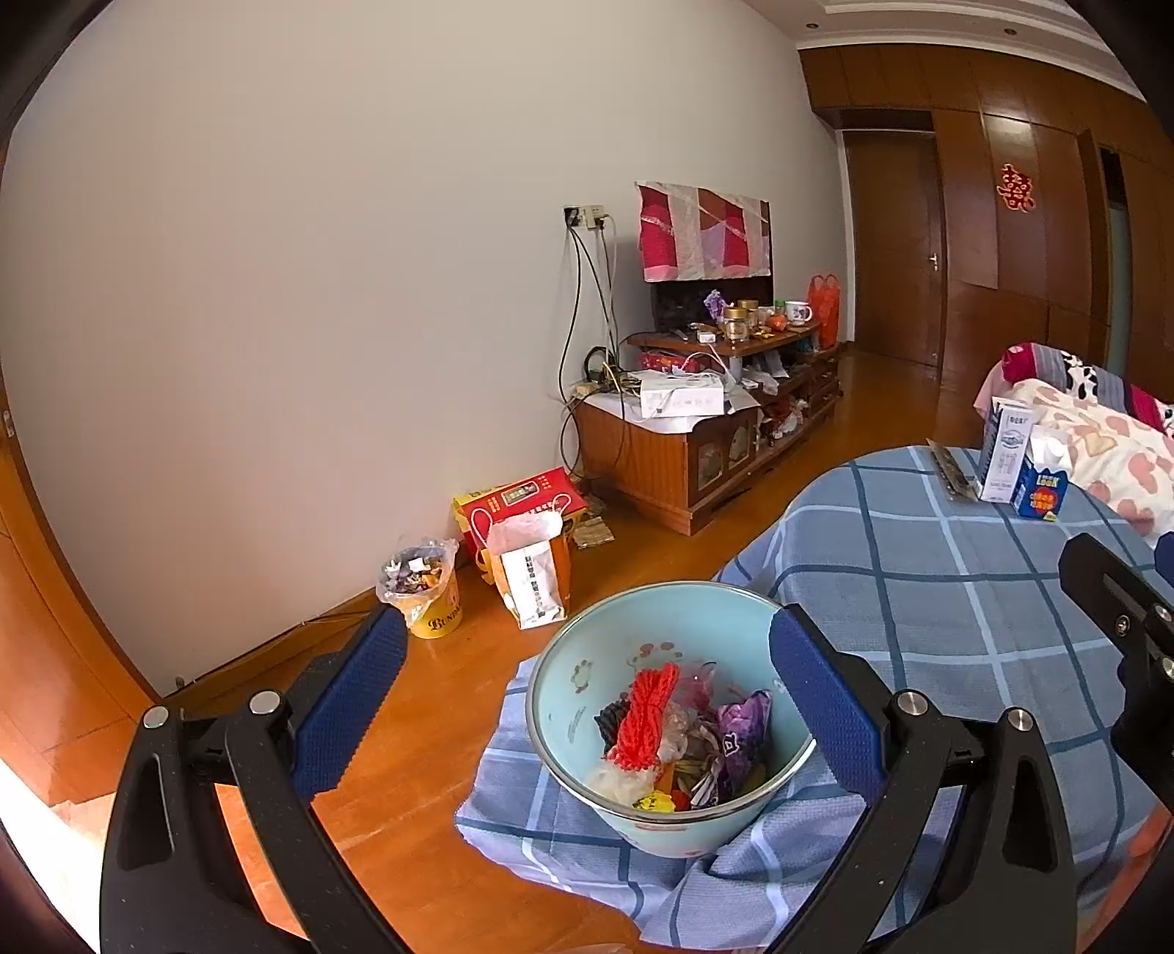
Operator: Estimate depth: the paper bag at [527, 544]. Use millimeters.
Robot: 1096 millimeters
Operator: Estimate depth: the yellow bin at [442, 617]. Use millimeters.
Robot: 1122 millimeters
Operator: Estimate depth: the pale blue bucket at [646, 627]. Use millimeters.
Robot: 405 millimeters
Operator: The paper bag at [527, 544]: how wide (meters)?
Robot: 0.195 meters
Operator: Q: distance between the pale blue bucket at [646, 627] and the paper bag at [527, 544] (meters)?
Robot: 0.720 meters
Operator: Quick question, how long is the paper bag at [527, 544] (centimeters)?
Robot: 29.9 centimeters
